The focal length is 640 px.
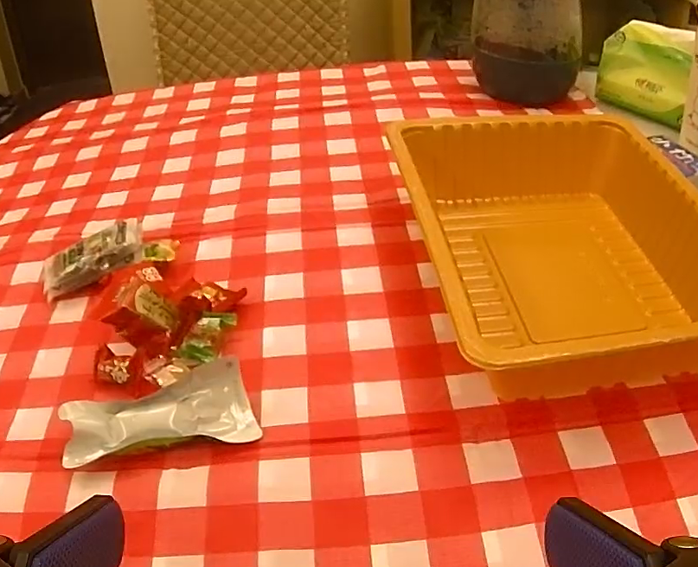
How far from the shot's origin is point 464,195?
0.53 m

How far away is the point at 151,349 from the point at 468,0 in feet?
4.50

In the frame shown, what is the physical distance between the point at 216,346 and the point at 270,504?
0.12 metres

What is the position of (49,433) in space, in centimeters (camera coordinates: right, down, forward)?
(-18.5, 9.0, 36.2)

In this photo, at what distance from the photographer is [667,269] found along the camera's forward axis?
439 mm

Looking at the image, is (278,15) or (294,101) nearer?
(294,101)

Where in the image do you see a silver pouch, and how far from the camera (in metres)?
(162, 416), 0.343 metres

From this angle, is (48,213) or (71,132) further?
(71,132)

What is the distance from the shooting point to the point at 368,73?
2.623 feet

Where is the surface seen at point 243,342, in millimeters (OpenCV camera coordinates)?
(-69, 38, 416)

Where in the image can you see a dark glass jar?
[528,31]

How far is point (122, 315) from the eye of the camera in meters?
0.39

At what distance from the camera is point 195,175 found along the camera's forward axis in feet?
1.99

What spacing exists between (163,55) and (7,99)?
2100 millimetres

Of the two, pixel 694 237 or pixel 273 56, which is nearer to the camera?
pixel 694 237

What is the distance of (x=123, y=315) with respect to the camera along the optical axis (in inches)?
15.28

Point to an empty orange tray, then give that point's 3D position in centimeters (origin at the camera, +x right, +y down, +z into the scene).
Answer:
(579, 251), at (17.6, -2.6, 47.4)

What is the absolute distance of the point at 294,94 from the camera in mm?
748

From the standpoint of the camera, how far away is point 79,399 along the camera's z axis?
0.38 metres

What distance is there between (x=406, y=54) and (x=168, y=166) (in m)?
0.76

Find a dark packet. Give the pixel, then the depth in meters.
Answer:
(92, 258), 0.458 meters
